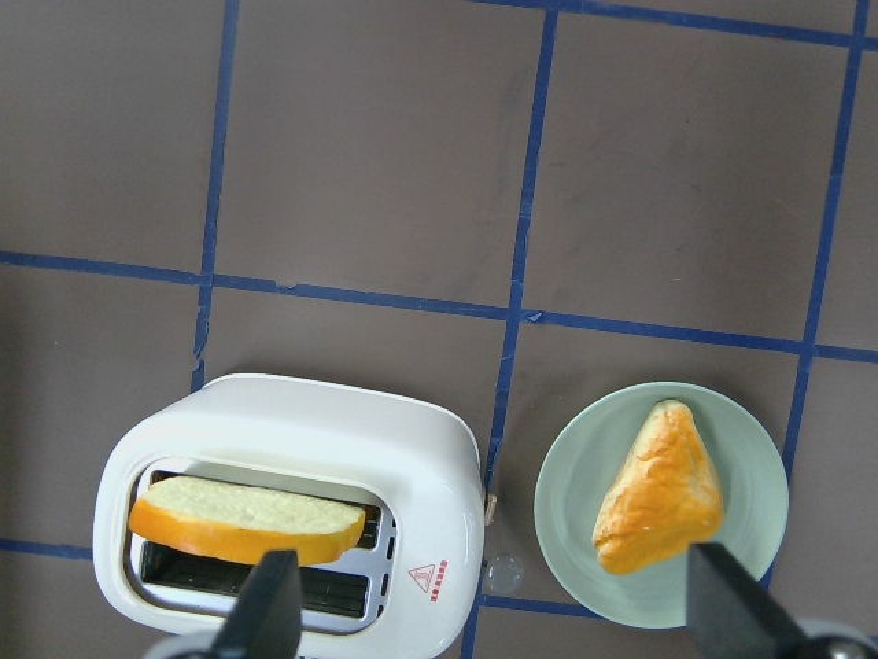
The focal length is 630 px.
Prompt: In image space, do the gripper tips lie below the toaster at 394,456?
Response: Yes.

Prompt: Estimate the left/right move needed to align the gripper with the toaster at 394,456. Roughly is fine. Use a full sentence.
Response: The left/right gap between the gripper fingers and the toaster at 394,456 measures 4 centimetres to the left.

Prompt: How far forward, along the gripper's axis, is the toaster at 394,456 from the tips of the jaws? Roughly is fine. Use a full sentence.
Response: Looking down the gripper's axis, the fingertips are behind the toaster at 394,456 by 20 centimetres.

